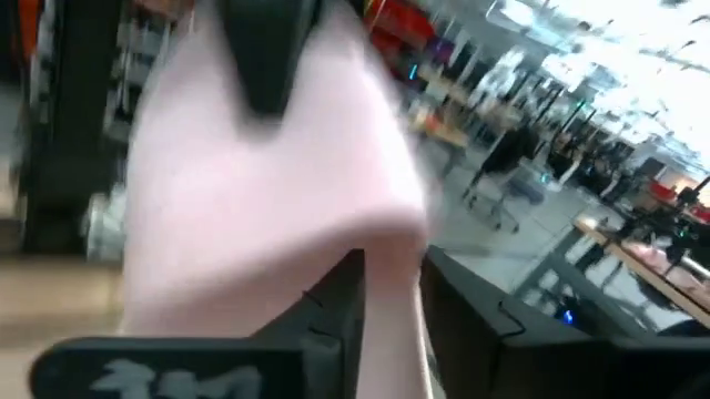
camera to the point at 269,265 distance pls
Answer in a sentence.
The camera sees the point at 269,265 at a depth of 4.0 inches.

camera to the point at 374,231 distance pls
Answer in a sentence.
The camera sees the point at 374,231 at a depth of 4.1 inches.

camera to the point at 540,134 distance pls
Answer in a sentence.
The camera sees the point at 540,134 at a depth of 148.2 inches.

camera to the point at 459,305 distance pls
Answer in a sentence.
The camera sees the point at 459,305 at a depth of 2.9 inches.

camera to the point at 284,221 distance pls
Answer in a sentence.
The camera sees the point at 284,221 at a depth of 4.0 inches.

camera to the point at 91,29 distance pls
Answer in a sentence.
The camera sees the point at 91,29 at a depth of 12.1 inches.

